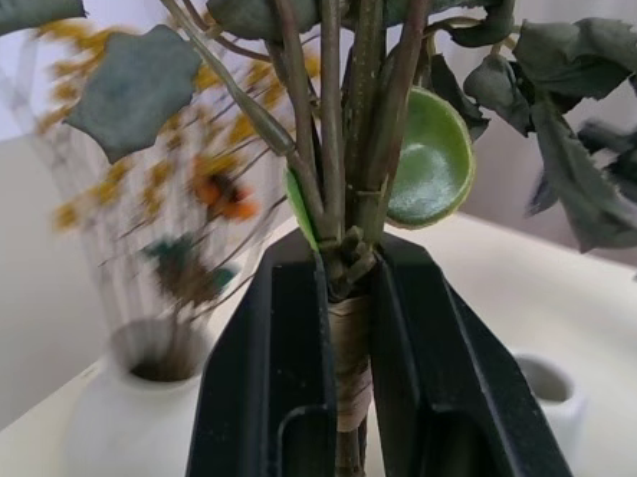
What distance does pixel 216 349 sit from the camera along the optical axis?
0.228 ft

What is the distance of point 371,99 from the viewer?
0.085 metres

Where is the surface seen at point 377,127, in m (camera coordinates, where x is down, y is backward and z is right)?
(-0.017, -0.086, 0.009)

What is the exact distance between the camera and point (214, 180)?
24.5 cm

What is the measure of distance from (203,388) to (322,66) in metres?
0.049

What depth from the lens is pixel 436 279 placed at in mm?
82

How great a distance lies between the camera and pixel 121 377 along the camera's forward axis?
238 millimetres

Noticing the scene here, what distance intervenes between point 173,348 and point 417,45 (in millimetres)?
202

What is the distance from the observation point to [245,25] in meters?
0.084

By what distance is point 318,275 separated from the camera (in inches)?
3.22

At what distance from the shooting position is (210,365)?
0.068 metres

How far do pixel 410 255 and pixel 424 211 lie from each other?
0.58 inches

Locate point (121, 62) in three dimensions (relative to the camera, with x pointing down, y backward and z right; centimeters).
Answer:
(-3.2, -9.8, -3.5)

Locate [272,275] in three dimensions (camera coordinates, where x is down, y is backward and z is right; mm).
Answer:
(5, -81, -7)

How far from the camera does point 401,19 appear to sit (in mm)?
86

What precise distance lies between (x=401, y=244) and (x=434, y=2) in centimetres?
4.0
